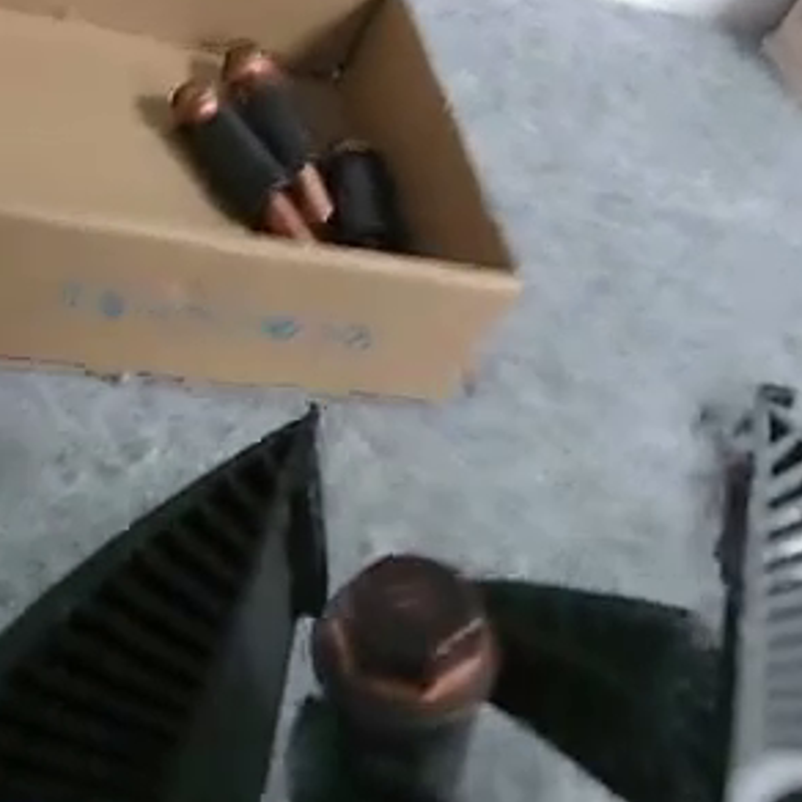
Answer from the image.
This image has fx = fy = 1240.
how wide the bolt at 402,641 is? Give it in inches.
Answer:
0.8 inches or so.
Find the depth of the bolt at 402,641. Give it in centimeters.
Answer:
It's 13.6 centimeters away.
